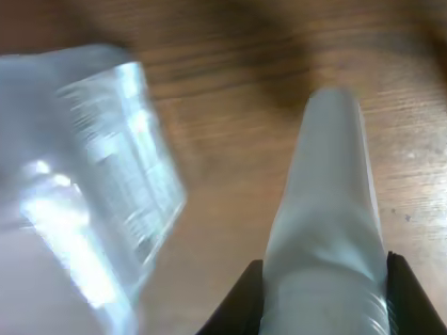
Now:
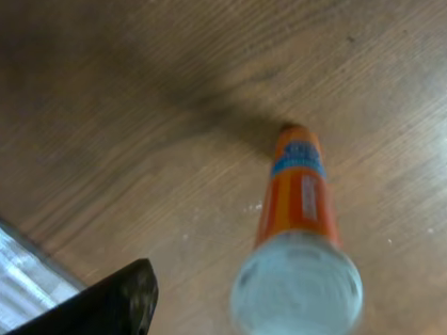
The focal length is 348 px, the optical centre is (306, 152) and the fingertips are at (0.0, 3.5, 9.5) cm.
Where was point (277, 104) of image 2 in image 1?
out of view
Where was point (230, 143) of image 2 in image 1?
[433, 81]
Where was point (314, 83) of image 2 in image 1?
out of view
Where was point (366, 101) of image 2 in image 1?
out of view
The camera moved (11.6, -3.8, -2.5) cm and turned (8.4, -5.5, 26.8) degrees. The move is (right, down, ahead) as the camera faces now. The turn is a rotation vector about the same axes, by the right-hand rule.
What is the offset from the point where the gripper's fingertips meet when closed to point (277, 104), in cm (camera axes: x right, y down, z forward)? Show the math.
Match in image 1: out of view, so can't triangulate
Depth by eye ~ 20.8 cm
Right of the camera = (x - centre x) * depth / focal length = (277 - 306) * 20.8 / 348 = -1.7 cm
Down from the camera = (y - centre y) * depth / focal length = (104 - 152) * 20.8 / 348 = -2.9 cm
Offset = (right, down, depth) - fingertips = (-1.7, -2.9, 20.8) - (0.0, 3.5, 9.5) = (-1.7, -6.4, 11.3) cm
Between the fingers? no
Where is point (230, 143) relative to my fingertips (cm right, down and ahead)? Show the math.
Match in image 1: (433, 81)
Lens distortion: small
With the camera's turn undone = (433, 81) rotated by (-8.4, 5.5, -26.8) degrees = (432, 73)
Parallax in x = 432 - 230 = 202 px
Pixels from centre = 432 - 306 = 126 px
Depth = (focal length * move right - pixels from centre * move ahead) / parallax = (348 * 11.6 - 126 * (-2.5)) / 202 = (4036.8 - (-315)) / 202 = 4351.8 / 202 = 21.5 cm
Right of the camera = (x - centre x) * depth / focal length = (230 - 306) * 21.5 / 348 = -4.7 cm
Down from the camera = (y - centre y) * depth / focal length = (143 - 152) * 21.5 / 348 = -0.6 cm
Offset = (right, down, depth) - fingertips = (-4.7, -0.6, 21.5) - (0.0, 3.5, 9.5) = (-4.7, -4.1, 12.0) cm
Between the fingers? no
